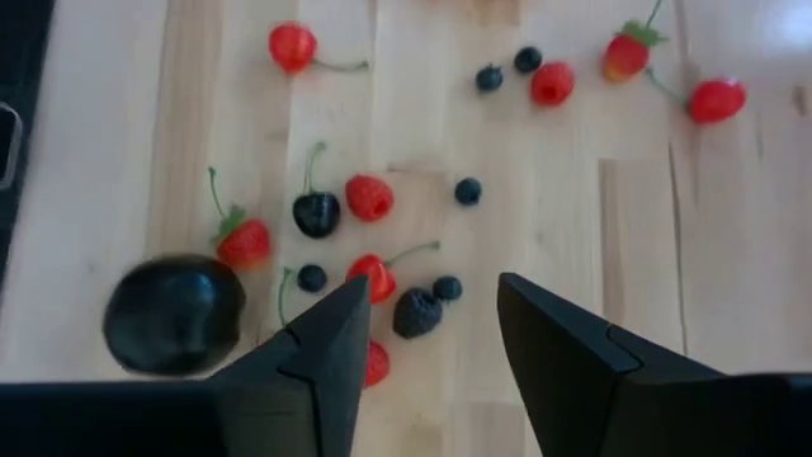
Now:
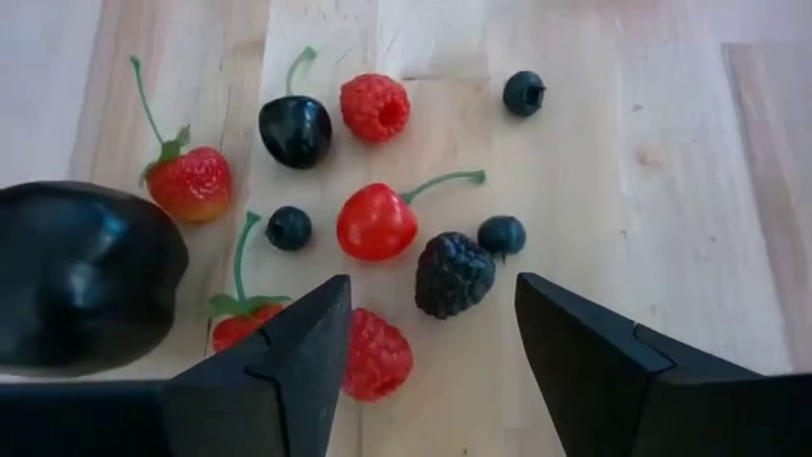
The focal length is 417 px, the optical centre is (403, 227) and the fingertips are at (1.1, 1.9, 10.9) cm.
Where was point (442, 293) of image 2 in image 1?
[409, 327]
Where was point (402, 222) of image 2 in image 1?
[386, 282]
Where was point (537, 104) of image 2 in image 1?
[476, 200]
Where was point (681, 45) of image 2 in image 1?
[575, 156]
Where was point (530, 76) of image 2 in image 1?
[473, 183]
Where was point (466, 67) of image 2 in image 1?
[431, 164]
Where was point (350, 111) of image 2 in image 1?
[354, 204]
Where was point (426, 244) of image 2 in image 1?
[401, 296]
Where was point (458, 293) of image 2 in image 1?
[419, 327]
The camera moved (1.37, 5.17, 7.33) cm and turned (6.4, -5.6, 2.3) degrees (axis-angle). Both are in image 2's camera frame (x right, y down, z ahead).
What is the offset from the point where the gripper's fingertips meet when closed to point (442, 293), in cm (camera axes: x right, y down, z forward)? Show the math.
In image 1: (409, 327)
Lens distortion: small
Corrected for the turn = (409, 327) rotated by (-6.4, 5.6, -2.3) degrees = (456, 378)
Parallax in y = 378 − 293 = 85 px
Pixels from centre = 378 − 227 = 151 px
Depth = (focal length × move down − pixels from centre × move ahead) / parallax = (417 × 5.17 − 151 × 7.33) / 85 = (2155.89 − 1106.83) / 85 = 1049.06 / 85 = 12.3 cm
Right of the camera = (x − centre x) × depth / focal length = (442 − 403) × 12.3 / 417 = 1.2 cm
Down from the camera = (y − centre y) × depth / focal length = (293 − 227) × 12.3 / 417 = 1.9 cm
From the fingertips = (right, down, depth) − fingertips = (1.2, 1.9, 12.3) − (1.1, 1.9, 10.9) = (0.1, 0.0, 1.4) cm
Between the fingers? maybe
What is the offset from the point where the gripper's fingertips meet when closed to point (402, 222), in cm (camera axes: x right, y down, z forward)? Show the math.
In image 1: (386, 282)
Lens distortion: small
Corrected for the turn = (386, 282) rotated by (-6.4, 5.6, -2.3) degrees = (430, 330)
Parallax in y = 330 − 222 = 108 px
Pixels from centre = 330 − 227 = 103 px
Depth = (focal length × move down − pixels from centre × move ahead) / parallax = (417 × 5.17 − 103 × 7.33) / 108 = (2155.89 − 754.99) / 108 = 1400.9 / 108 = 13.0 cm
Right of the camera = (x − centre x) × depth / focal length = (402 − 403) × 13.0 / 417 = 0.0 cm
Down from the camera = (y − centre y) × depth / focal length = (222 − 227) × 13.0 / 417 = -0.2 cm
From the fingertips = (right, down, depth) − fingertips = (0.0, -0.2, 13.0) − (1.1, 1.9, 10.9) = (-1.1, -2.1, 2.1) cm
Between the fingers? no
